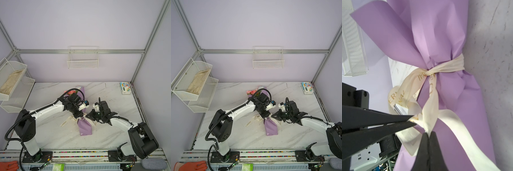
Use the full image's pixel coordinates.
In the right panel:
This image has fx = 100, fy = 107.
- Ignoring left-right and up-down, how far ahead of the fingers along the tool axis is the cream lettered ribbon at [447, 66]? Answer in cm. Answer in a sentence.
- Only counting the approach direction, the cream lettered ribbon at [447, 66] is forward of the fingertip plane by 5.4cm.
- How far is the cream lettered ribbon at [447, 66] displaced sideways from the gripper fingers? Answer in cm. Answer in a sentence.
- The off-center distance of the cream lettered ribbon at [447, 66] from the gripper centerline is 2.6cm right.
